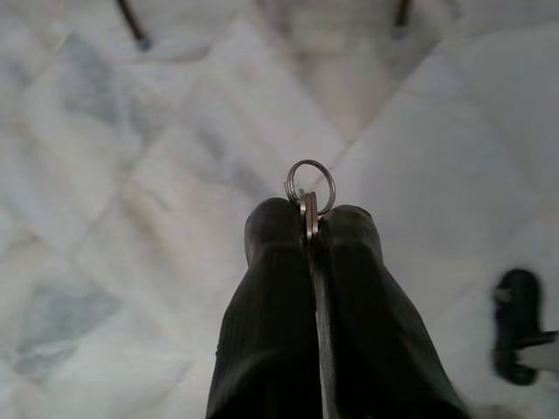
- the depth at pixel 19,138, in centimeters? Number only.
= 73.8
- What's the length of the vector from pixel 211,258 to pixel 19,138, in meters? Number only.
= 0.493
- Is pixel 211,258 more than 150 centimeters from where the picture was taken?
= No.
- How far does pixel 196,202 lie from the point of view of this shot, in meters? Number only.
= 0.658
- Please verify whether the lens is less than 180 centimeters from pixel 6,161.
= Yes.
